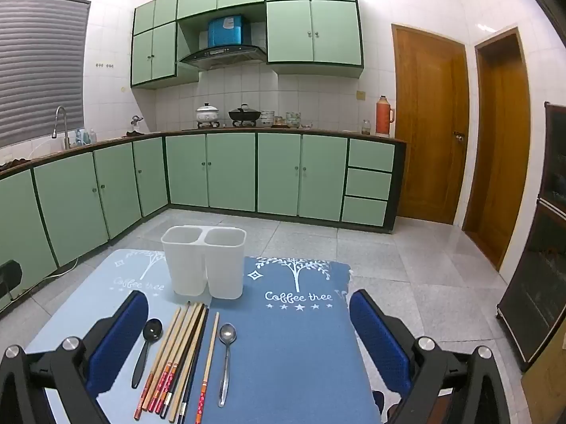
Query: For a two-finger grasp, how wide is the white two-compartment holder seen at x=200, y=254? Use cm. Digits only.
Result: 14.4
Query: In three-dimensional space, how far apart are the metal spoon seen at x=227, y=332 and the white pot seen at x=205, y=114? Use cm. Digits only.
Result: 220.6
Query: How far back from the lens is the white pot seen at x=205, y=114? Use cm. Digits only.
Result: 215.5
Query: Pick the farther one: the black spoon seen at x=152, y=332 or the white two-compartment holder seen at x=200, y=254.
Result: white two-compartment holder
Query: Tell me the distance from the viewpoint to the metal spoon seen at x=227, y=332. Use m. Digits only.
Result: 0.373
